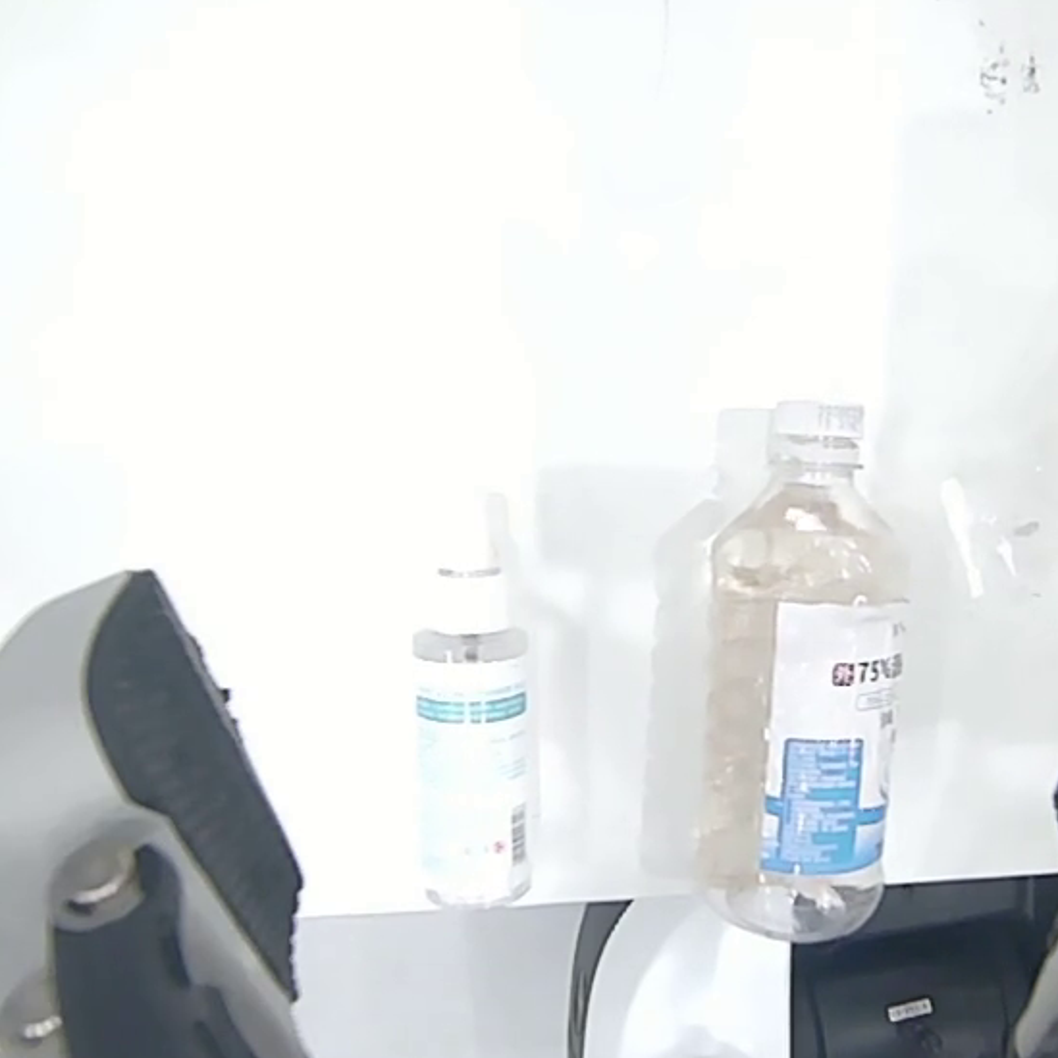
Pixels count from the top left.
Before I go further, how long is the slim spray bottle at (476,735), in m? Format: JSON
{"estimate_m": 0.116}
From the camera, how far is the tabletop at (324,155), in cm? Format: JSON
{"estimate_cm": 29.6}
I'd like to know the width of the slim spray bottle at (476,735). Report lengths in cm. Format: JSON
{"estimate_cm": 3.8}
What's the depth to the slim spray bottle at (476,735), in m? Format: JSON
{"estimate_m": 0.303}
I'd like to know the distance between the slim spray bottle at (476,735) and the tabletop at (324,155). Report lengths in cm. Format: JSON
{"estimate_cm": 19.6}
